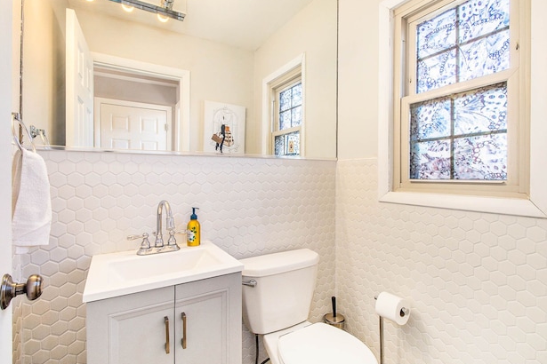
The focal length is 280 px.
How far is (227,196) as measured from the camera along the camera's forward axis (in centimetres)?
151

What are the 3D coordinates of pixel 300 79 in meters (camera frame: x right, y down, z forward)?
(0.18, -0.68, 1.87)

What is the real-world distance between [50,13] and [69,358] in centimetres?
144

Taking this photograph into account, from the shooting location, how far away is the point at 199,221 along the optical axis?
1442 millimetres

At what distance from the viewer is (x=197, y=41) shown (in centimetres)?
158

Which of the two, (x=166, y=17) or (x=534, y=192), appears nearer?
(x=534, y=192)

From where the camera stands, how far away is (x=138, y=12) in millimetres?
1433

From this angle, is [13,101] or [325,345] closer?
[13,101]

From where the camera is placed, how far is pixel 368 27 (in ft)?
5.35

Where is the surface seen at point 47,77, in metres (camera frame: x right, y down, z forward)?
(-0.93, -0.43, 1.17)

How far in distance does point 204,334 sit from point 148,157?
2.63 ft

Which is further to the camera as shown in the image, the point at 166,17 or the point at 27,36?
the point at 166,17

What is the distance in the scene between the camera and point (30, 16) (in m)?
1.07

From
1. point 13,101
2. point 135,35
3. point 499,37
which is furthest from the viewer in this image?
point 135,35

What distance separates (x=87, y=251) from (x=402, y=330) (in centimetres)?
155

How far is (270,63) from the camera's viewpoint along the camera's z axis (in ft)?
5.90

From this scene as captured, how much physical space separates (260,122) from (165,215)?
2.61ft

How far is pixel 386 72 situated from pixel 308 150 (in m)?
0.63

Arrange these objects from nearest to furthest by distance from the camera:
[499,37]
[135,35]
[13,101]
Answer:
1. [13,101]
2. [499,37]
3. [135,35]

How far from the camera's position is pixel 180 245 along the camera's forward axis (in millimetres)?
1387

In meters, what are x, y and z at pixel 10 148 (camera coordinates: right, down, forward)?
(-0.56, -0.07, 0.61)

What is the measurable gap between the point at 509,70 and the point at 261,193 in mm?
1239

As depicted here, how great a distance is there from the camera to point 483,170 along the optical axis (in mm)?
1198
